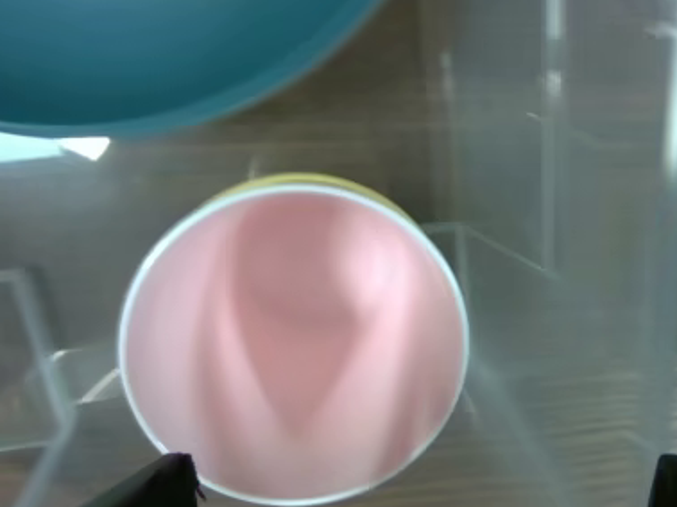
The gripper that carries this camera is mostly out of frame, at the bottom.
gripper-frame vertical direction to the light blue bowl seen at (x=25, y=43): up
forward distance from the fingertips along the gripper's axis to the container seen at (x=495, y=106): 0.162 meters
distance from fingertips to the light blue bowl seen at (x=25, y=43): 0.175 meters
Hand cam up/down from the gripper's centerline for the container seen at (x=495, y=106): up
